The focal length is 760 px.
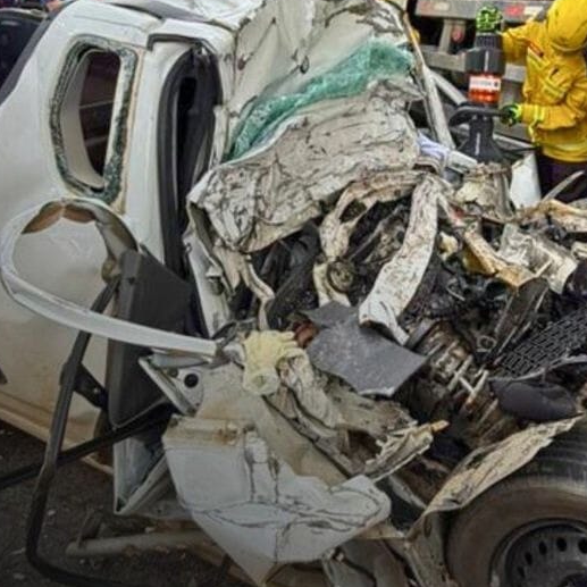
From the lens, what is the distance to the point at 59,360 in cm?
251

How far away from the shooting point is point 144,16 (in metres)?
2.52

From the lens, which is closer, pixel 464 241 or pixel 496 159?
pixel 464 241

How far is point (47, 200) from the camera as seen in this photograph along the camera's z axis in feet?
8.14

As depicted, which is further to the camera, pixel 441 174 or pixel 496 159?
pixel 496 159

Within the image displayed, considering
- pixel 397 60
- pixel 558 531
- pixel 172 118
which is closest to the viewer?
pixel 558 531

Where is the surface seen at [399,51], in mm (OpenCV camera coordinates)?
(453, -1002, 3236)

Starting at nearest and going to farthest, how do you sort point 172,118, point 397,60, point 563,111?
point 172,118 < point 397,60 < point 563,111

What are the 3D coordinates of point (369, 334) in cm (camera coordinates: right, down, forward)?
(21, 11, 207)

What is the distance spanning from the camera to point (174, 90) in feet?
7.78

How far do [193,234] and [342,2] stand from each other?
4.55 ft

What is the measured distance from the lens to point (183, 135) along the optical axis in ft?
8.18

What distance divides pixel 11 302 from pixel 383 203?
1227mm

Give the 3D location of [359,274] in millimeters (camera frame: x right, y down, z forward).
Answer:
(211, -56, 2366)

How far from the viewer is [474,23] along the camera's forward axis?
5.73m

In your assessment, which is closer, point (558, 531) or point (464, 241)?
point (558, 531)

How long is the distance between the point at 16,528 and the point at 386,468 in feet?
5.16

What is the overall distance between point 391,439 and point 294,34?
1.64 meters

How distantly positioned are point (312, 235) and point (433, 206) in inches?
15.6

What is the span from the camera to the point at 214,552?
2.35 m

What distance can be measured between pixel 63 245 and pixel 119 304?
43 cm

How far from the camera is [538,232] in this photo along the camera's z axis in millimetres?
2644

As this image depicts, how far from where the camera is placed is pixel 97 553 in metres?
2.46
